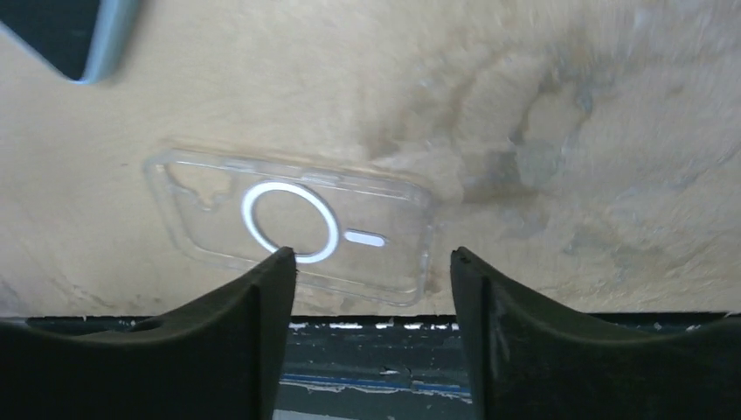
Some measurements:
the phone left or right of hand = left
fingertips to the phone along approach axis (inches) = 3
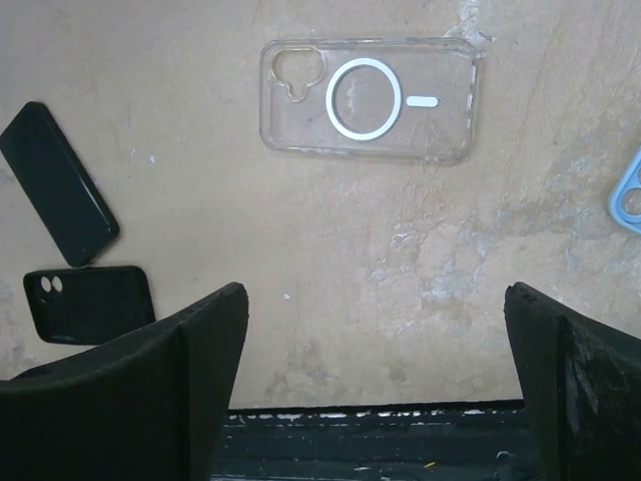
the black phone case located at <84, 315> left or right of hand = left
fingertips to the black phone case located at <84, 315> along approach axis (inches) = 5
